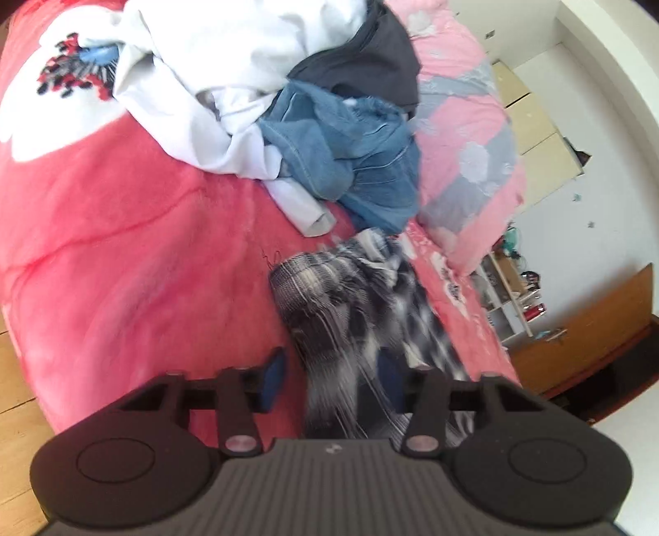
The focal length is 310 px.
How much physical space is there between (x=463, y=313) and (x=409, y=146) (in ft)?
1.97

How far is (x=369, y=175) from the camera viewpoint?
1.141ft

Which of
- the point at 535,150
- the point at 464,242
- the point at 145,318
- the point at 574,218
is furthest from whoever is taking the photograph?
the point at 574,218

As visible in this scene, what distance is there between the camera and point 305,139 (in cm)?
24.9

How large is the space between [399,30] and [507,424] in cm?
49.2

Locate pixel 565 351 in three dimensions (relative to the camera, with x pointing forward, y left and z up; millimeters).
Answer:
(2036, -2008, -582)

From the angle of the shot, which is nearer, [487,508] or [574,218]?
[487,508]

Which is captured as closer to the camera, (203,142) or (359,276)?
(203,142)

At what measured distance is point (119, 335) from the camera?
109 millimetres

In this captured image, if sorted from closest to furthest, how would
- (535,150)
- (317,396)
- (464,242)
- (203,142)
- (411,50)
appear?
(317,396), (203,142), (411,50), (464,242), (535,150)

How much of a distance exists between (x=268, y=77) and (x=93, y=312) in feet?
0.74

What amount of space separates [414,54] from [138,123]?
1.517ft

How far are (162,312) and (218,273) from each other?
4.4 cm

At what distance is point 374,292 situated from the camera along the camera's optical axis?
0.23 meters

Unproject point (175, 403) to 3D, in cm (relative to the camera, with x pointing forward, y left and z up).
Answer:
(7.4, 4.4, -3.4)

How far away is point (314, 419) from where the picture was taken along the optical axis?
0.14 m

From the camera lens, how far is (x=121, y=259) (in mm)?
122

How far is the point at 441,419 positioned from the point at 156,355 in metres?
0.12

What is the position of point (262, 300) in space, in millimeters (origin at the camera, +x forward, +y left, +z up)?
(183, 42, -10)

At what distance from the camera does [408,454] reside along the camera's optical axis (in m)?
0.06

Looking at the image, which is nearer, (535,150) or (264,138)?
(264,138)

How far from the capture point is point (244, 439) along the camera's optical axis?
0.06m

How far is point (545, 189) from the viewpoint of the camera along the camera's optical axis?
1787 mm
